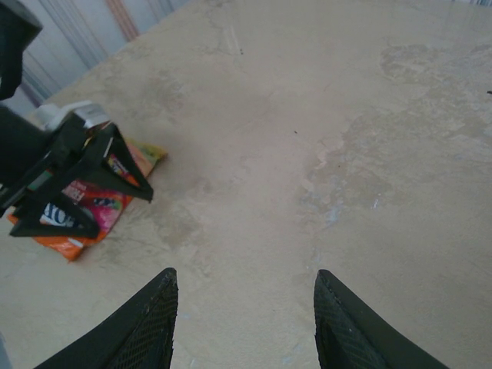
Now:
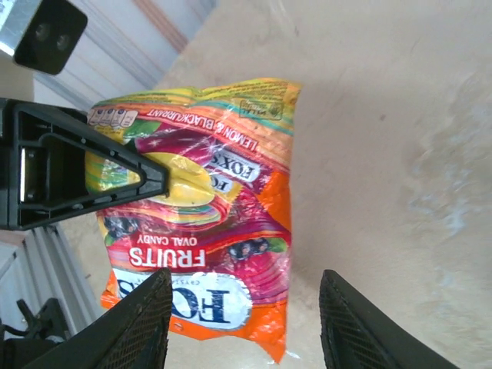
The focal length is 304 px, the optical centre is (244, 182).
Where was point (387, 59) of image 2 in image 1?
[307, 90]
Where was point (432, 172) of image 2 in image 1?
[323, 179]
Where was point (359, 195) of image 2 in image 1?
[265, 188]
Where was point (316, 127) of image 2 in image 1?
[242, 130]
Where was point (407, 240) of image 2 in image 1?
[295, 226]
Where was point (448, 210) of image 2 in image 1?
[328, 207]
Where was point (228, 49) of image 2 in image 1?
[178, 50]
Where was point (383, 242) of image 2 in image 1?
[277, 226]
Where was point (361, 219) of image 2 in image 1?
[263, 207]
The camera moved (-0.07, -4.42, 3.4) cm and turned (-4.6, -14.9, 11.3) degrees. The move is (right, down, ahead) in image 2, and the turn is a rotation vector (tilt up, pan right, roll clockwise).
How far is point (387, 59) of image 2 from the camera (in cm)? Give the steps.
Match in image 1: (307, 90)
Lens distortion: small
Corrected for the turn = (307, 90) rotated by (4.6, 14.9, -11.3) degrees = (374, 33)
Parallax in y = 33 − 59 = -26 px
Pixels from centre = 33 − 182 = -149 px
Depth = (focal length × move down − pixels from centre × move ahead) / parallax = (304 × (-4.42) − (-149) × 3.4) / (-26) = (-1343.68 − (-506.6)) / (-26) = -837.08 / (-26) = 32.2 cm
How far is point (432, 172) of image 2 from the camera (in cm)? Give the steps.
Match in image 1: (323, 179)
Lens distortion: small
Corrected for the turn = (323, 179) rotated by (4.6, 14.9, -11.3) degrees = (411, 127)
Parallax in y = 127 − 172 = -45 px
Pixels from centre = 127 − 182 = -55 px
Depth = (focal length × move down − pixels from centre × move ahead) / parallax = (304 × (-4.42) − (-55) × 3.4) / (-45) = (-1343.68 − (-187)) / (-45) = -1156.68 / (-45) = 25.7 cm
